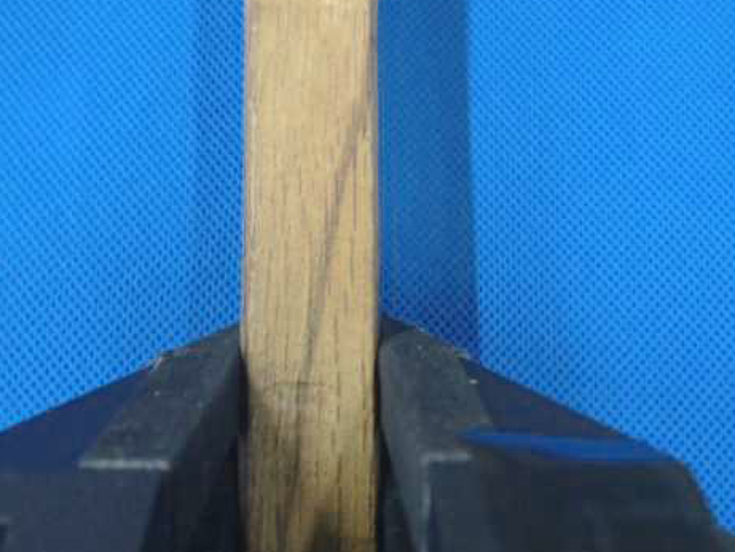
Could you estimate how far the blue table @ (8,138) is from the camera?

16.8 cm.

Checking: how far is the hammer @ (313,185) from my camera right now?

13.0 cm.

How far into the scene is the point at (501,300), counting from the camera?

16.5 cm.

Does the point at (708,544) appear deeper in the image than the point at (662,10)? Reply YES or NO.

NO.

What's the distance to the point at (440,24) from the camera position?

17.4 cm.

